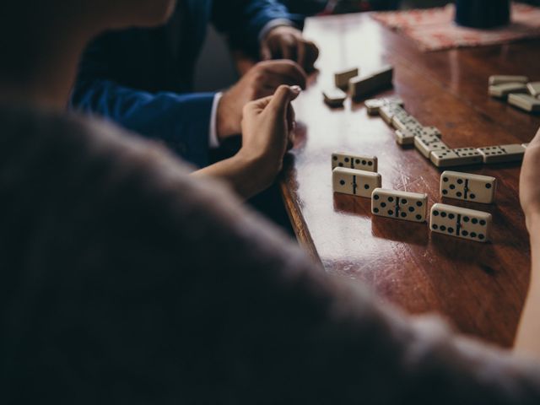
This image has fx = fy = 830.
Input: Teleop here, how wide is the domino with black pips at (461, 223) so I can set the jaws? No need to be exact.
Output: 3 cm
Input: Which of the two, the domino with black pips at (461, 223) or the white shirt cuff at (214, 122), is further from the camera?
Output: The white shirt cuff
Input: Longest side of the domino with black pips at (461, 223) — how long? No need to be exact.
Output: 6 cm
